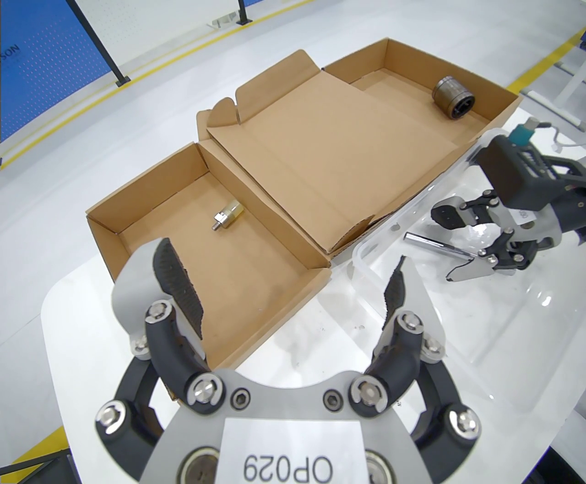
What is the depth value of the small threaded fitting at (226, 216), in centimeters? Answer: 35.3
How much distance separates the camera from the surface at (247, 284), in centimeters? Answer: 32.3
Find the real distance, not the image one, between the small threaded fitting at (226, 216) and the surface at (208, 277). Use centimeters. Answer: 10.0
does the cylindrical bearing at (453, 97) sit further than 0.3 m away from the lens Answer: yes
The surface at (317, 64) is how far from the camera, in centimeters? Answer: 175.9
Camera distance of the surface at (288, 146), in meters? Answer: 0.368
